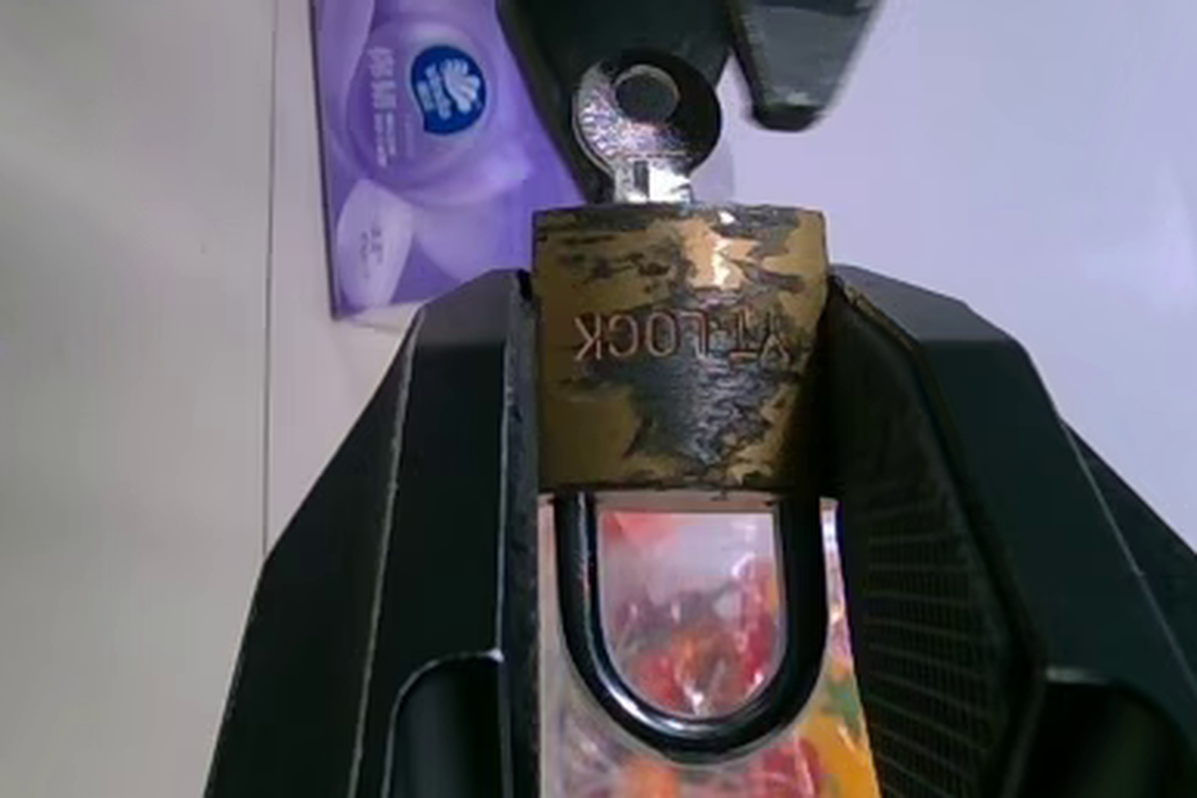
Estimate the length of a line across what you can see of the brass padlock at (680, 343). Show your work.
Physical size ~ 2.2 cm
Opposite edges: (680, 205), (680, 502)
Apparent size = 502 - 205 = 297 px
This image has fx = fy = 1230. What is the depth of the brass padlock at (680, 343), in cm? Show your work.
Distance from the camera = focal length * physical size / apparent size = 1230 * 2.2 / 297 = 9.1 cm
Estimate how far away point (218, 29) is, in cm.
33.3
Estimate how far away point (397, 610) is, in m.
0.063
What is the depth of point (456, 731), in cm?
6.1
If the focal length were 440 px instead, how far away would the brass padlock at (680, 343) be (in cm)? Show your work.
Distance from the camera = focal length * physical size / apparent size = 440 * 2.2 / 297 = 3.3 cm
